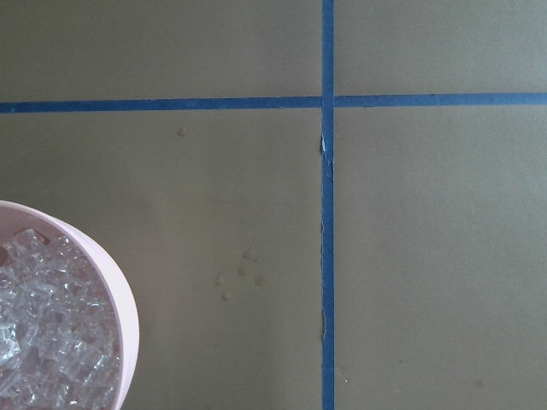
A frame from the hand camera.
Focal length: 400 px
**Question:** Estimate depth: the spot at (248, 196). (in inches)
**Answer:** 13.7

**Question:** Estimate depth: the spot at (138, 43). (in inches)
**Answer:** 14.3

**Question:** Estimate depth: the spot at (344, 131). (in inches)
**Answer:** 13.6

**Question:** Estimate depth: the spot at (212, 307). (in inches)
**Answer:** 13.5

